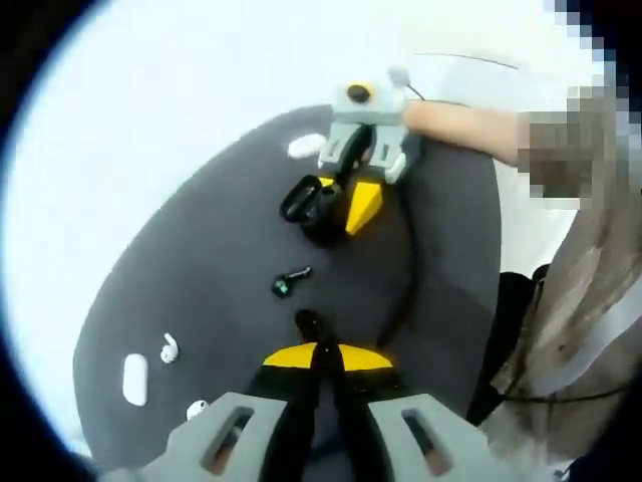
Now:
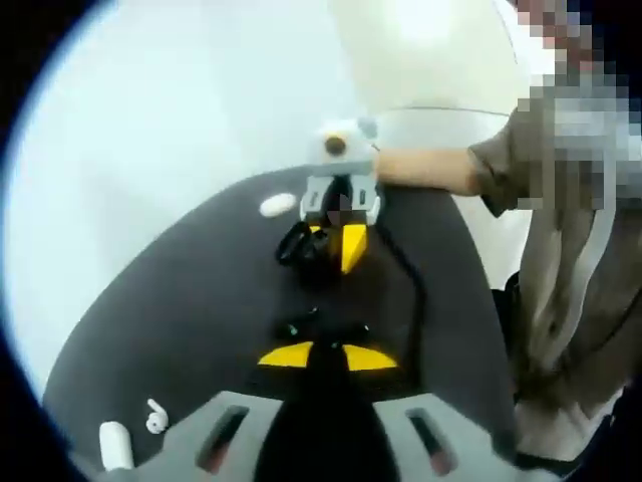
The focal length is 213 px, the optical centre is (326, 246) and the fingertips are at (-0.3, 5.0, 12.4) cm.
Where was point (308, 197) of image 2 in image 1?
[328, 145]
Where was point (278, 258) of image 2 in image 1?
[283, 212]
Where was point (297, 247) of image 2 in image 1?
[304, 202]
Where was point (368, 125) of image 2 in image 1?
[399, 74]
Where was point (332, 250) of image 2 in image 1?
[339, 209]
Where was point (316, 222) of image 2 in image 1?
[330, 175]
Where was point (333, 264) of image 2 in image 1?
[339, 224]
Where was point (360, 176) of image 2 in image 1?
[387, 128]
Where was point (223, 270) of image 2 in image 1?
[241, 214]
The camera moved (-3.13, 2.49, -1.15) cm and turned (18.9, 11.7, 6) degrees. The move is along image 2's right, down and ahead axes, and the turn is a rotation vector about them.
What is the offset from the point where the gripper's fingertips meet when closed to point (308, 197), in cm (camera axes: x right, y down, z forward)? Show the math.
In image 1: (328, 145)
Lens distortion: small
Without the rotation = (328, 145) rotated by (-18.9, -11.7, -6) degrees = (279, 223)
Shift in x = 279 − 308 = -29 px
Pixels from centre = 279 − 326 = -47 px
Depth = (focal length × move right − pixels from centre × move ahead) ÷ shift = (213 × (-3.13) − (-47) × (-1.15)) ÷ (-29) = (-666.69 − 54.05) ÷ (-29) = -720.74 ÷ (-29) = 24.9 cm
Right of the camera ≈ -2.2 cm
Down from the camera ≈ -5.9 cm
From the fingertips = (right, down, depth) − fingertips = (-2.2, -5.9, 24.9) − (-0.3, 5.0, 12.4) = (-1.9, -10.9, 12.5) cm
Between the fingers? no
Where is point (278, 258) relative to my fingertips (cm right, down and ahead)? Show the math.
In image 1: (283, 212)
Lens distortion: small
Without the rotation = (283, 212) rotated by (-18.9, -11.7, -6) degrees = (235, 291)
Shift in x = 235 − 278 = -43 px
Pixels from centre = 235 − 326 = -91 px
Depth = (focal length × move right − pixels from centre × move ahead) ÷ shift = (213 × (-3.13) − (-91) × (-1.15)) ÷ (-43) = (-666.69 − 104.65) ÷ (-43) = -771.34 ÷ (-43) = 17.9 cm
Right of the camera = (x − centre x) × depth ÷ focal length = (278 − 326) × 17.9 ÷ 213 = -4.0 cm
Down from the camera = (y − centre y) × depth ÷ focal length = (258 − 246) × 17.9 ÷ 213 = 1.0 cm
From the fingertips = (right, down, depth) − fingertips = (-4.0, 1.0, 17.9) − (-0.3, 5.0, 12.4) = (-3.7, -4.0, 5.5) cm
Between the fingers? no
